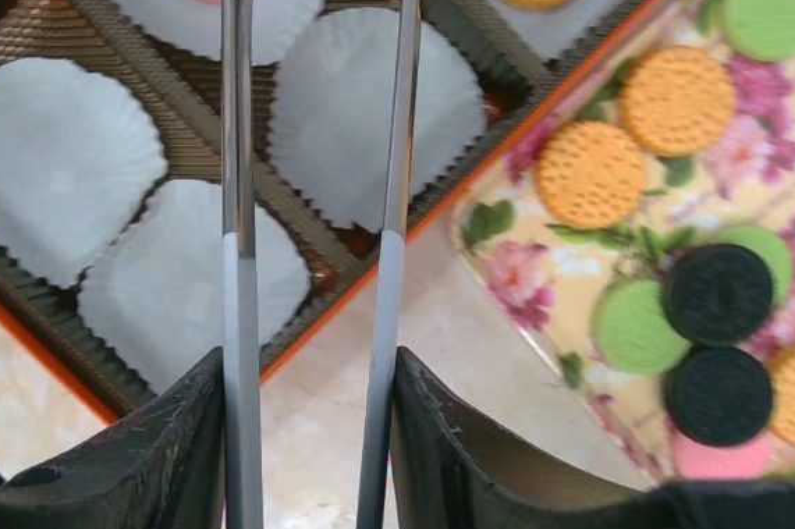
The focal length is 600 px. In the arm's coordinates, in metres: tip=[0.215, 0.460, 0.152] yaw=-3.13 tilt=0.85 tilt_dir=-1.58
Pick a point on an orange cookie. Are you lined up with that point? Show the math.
Orange cookie: at (678, 89)
Going straight down, the gripper lands at: (312, 326)
Gap right in the picture: about 0.161 m
Gap up in the picture: about 0.102 m
Picture right, in the arm's axes = (cos(yaw), sin(yaw)) = (cos(-3.13), sin(-3.13)) = (-1.000, -0.012)
Picture up, in the arm's axes = (-sin(yaw), cos(yaw)) = (0.012, -1.000)
Move = gap right * picture right + gap up * picture up = 0.161 * (-1.000, -0.012) + 0.102 * (0.012, -1.000) = (-0.160, -0.104) m
New position = tip + move = (0.215, 0.460) + (-0.160, -0.104) = (0.055, 0.356) m
Length of the move = sqrt((-0.160)^2 + (-0.104)^2) = 0.191 m
Lined up (within 0.02 m)? 0.191 >= 0.02, so no
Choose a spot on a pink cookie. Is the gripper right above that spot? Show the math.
Pink cookie: at (703, 462)
Going straight down, the gripper lands at: (312, 326)
Gap right in the picture: about 0.186 m
Gap up in the picture: about -0.069 m
Picture right, in the arm's axes = (cos(yaw), sin(yaw)) = (cos(-3.13), sin(-3.13)) = (-1.000, -0.012)
Picture up, in the arm's axes = (-sin(yaw), cos(yaw)) = (0.012, -1.000)
Move = gap right * picture right + gap up * picture up = 0.186 * (-1.000, -0.012) + (-0.069) * (0.012, -1.000) = (-0.187, 0.067) m
New position = tip + move = (0.215, 0.460) + (-0.187, 0.067) = (0.028, 0.527) m
Length of the move = sqrt((-0.187)^2 + 0.067^2) = 0.199 m
Lined up (within 0.02 m)? 0.199 >= 0.02, so no
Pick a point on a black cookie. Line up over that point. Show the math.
Black cookie: at (720, 393)
Going straight down, the gripper lands at: (312, 326)
Gap right in the picture: about 0.184 m
Gap up in the picture: about -0.033 m
Picture right, in the arm's axes = (cos(yaw), sin(yaw)) = (cos(-3.13), sin(-3.13)) = (-1.000, -0.012)
Picture up, in the arm's axes = (-sin(yaw), cos(yaw)) = (0.012, -1.000)
Move = gap right * picture right + gap up * picture up = 0.184 * (-1.000, -0.012) + (-0.033) * (0.012, -1.000) = (-0.184, 0.031) m
New position = tip + move = (0.215, 0.460) + (-0.184, 0.031) = (0.031, 0.491) m
Length of the move = sqrt((-0.184)^2 + 0.031^2) = 0.187 m
Lined up before the move (within 0.02 m)? 0.187 >= 0.02, so no
